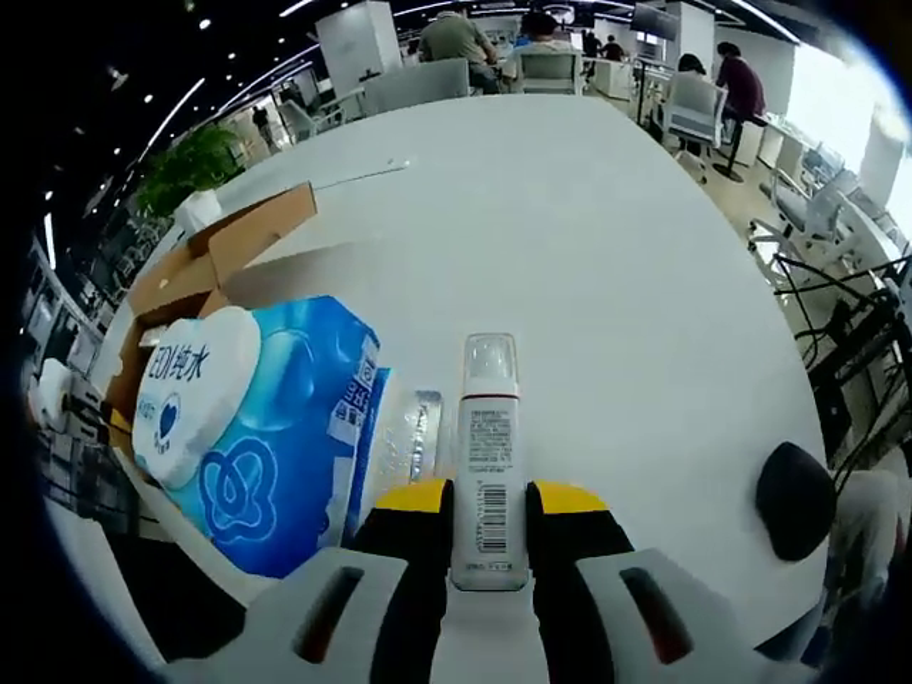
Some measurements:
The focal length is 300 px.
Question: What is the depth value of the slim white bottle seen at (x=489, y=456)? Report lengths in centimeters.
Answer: Approximately 10.4cm.

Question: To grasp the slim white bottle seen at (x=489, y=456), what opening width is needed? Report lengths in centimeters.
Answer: Roughly 2.3cm.

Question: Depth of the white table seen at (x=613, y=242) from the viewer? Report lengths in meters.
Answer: I'd estimate 0.252m.

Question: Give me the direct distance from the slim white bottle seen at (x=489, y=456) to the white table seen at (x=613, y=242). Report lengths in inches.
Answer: About 9.3in apart.

